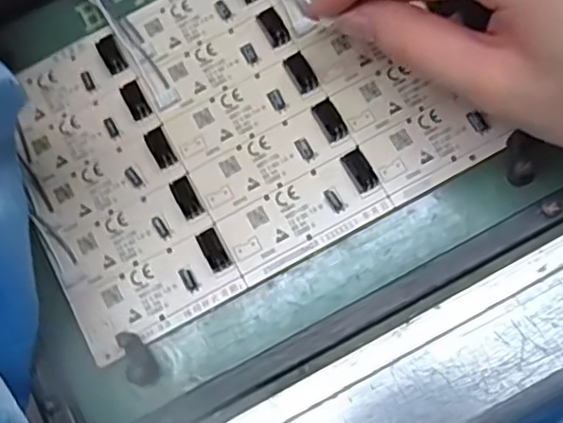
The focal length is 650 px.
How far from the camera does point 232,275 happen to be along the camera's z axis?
0.252 metres

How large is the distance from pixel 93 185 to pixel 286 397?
0.116 meters

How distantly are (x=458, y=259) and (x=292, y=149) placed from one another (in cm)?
7.8

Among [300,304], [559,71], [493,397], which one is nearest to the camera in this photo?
[559,71]

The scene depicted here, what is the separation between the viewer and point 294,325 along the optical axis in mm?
248

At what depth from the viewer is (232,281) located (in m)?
0.252

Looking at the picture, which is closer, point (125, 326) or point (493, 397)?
point (493, 397)

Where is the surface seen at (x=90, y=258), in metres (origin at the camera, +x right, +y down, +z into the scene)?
(-0.077, 0.019, 0.258)

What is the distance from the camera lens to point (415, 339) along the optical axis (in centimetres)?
23.5

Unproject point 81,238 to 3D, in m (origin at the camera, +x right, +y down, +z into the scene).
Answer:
(-0.081, 0.011, 0.260)

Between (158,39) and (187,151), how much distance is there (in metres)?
0.053

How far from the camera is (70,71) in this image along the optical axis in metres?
0.278

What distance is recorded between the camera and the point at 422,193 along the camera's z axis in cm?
25.6

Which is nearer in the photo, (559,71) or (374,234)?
(559,71)

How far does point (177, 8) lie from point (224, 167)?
3.00 inches

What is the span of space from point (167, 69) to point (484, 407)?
183 mm

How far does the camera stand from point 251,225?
25.7 centimetres

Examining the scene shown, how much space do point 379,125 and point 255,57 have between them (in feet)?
0.196

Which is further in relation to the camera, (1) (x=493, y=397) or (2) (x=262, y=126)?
(2) (x=262, y=126)

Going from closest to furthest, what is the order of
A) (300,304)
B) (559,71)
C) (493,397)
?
(559,71)
(493,397)
(300,304)

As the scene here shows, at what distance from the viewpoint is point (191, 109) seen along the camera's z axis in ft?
0.885

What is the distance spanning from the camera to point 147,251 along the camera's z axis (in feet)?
0.844

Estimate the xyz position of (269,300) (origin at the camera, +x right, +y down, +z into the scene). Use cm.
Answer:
(-0.5, 3.5, 25.0)
